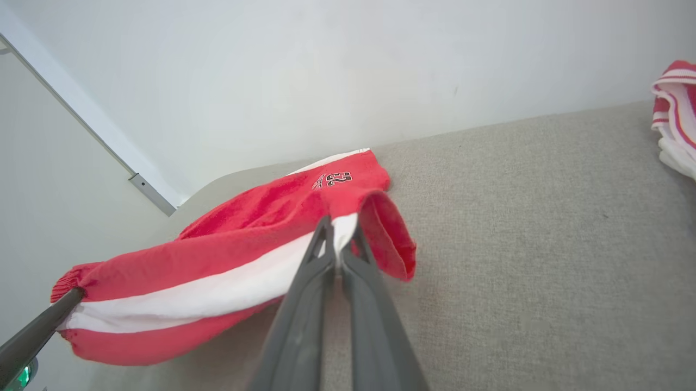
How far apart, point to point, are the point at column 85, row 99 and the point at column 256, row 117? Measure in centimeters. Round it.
approximately 76 cm

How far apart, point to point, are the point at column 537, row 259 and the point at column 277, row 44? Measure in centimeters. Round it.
approximately 53 cm

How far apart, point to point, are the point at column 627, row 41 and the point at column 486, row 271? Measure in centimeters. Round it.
approximately 39 cm

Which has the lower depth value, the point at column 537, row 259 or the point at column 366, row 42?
the point at column 537, row 259

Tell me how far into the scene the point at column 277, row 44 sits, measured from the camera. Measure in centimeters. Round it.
approximately 50 cm

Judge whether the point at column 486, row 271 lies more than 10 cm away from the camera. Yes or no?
yes

